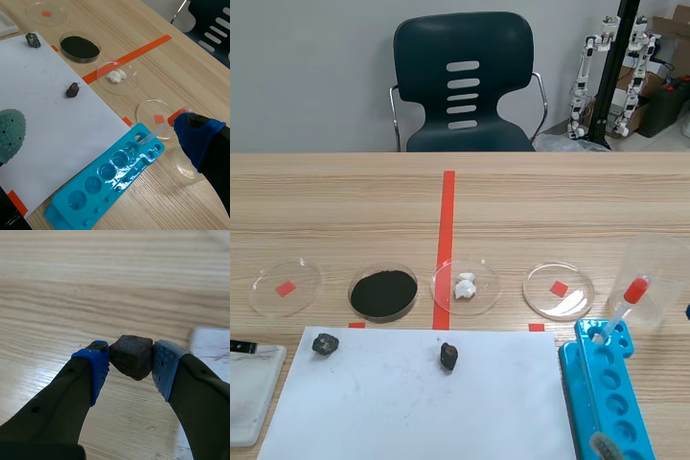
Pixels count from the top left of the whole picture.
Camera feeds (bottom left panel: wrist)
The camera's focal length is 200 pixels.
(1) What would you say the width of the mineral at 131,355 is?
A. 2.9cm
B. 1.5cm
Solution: A. 2.9cm
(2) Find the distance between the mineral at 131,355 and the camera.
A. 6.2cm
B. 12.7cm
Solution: B. 12.7cm
